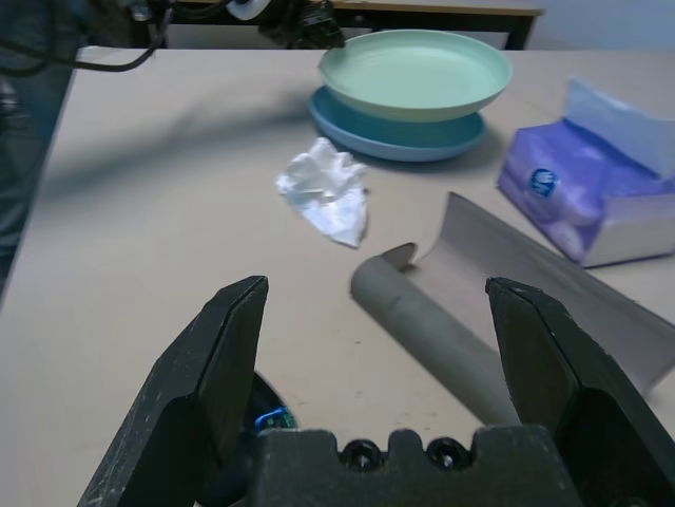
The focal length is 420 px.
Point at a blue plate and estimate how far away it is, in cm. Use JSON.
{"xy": [404, 142], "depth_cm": 40.2}
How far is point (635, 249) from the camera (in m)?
0.309
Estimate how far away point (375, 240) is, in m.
0.304
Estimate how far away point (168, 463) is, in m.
0.071
